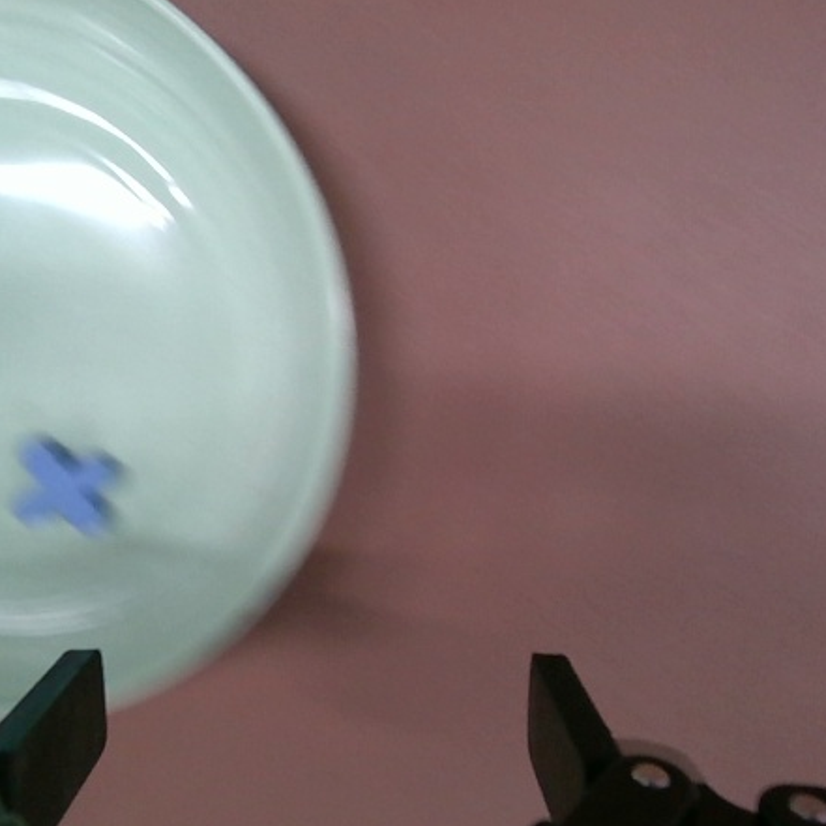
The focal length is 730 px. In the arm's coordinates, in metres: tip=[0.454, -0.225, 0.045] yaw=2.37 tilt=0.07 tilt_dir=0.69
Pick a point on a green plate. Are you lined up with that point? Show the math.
Green plate: pixel (141, 308)
Going straight down, the gripper lands at: (328, 600)
Gap right in the image ≈ -0.049 m
Gap up in the image ≈ 0.088 m
Image right, in the arm's axes = (cos(yaw), sin(yaw)) = (cos(2.37), sin(2.37)) = (-0.717, 0.697)
Image up, in the arm's axes = (-sin(yaw), cos(yaw)) = (-0.697, -0.717)
Move = gap right · image right + gap up · image up = -0.049 · (-0.717, 0.697) + 0.088 · (-0.697, -0.717) = (-0.026, -0.097) m
Goal = tip + move = (0.454, -0.225) + (-0.026, -0.097) = (0.428, -0.322) m
Length of the move = √((-0.026)² + (-0.097)²) = 0.100 m
Lined up (within 0.02 m)? 0.100 ≥ 0.02, so no
